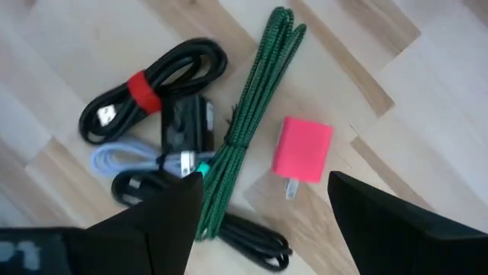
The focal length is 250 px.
Input: In the camera's view, which way would the pink charger need to slide to line up with the black plug: left or right?
Output: Left.
Input: Would a small rightward step of the gripper, as seen by the wrist camera, shrink its side-to-side gap to the black plug?
Output: No.
